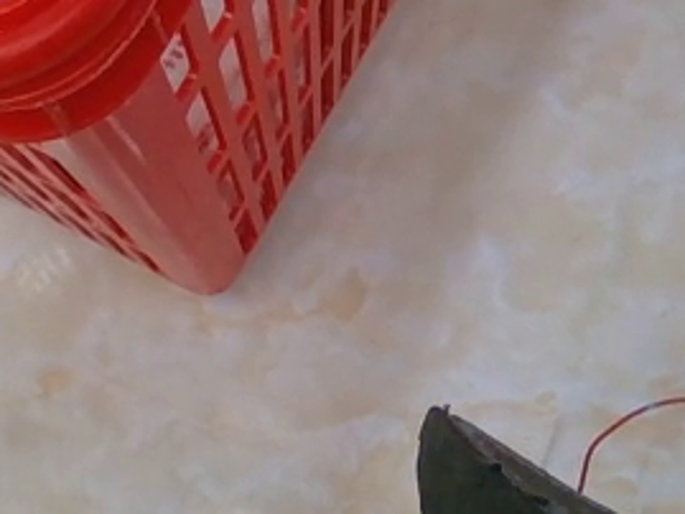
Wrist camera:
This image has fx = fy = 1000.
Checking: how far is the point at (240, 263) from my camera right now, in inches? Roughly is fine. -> 14
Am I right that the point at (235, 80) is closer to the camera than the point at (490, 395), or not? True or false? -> True
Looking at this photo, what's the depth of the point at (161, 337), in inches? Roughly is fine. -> 14
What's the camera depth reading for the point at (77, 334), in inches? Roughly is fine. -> 14
